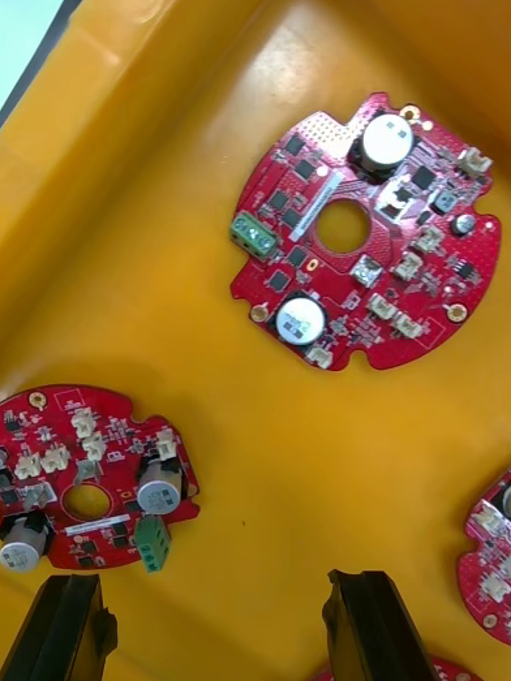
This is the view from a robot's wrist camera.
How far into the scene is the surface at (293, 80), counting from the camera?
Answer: 17.7 cm
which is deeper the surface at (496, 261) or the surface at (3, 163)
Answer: the surface at (496, 261)
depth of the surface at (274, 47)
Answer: 17.5 cm
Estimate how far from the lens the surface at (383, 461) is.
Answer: 21.3 cm
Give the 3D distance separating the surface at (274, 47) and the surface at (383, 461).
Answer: 16.1 cm
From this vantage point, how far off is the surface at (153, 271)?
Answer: 19.0 cm
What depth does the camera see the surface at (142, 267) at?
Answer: 19.0 cm
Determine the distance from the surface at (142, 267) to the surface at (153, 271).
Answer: 0.4 cm
